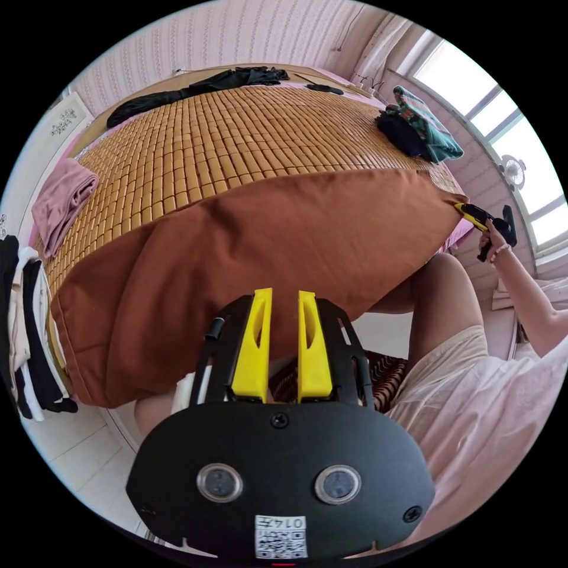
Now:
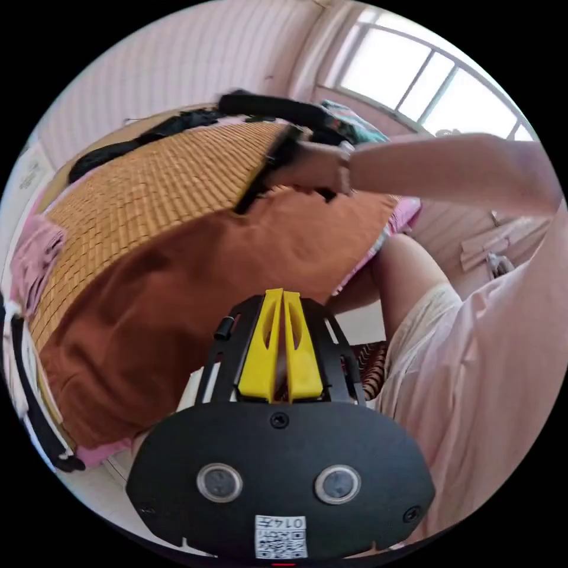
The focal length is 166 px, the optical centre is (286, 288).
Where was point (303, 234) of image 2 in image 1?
[361, 226]
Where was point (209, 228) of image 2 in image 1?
[258, 197]
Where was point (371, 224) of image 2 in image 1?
[430, 233]
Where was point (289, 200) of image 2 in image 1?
[351, 183]
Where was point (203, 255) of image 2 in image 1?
[246, 226]
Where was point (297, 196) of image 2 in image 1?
[360, 181]
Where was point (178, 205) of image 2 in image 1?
[227, 163]
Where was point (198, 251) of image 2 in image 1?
[242, 220]
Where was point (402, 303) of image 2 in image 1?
[436, 333]
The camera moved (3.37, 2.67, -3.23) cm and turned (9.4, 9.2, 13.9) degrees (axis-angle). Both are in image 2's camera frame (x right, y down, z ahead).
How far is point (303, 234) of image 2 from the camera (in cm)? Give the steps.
Match in image 1: (361, 226)
Lens distortion: too large to triangulate
Estimated depth ≈ 38.7 cm
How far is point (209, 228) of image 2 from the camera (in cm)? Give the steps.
Match in image 1: (258, 197)
Lens distortion: too large to triangulate
Estimated depth ≈ 32.6 cm
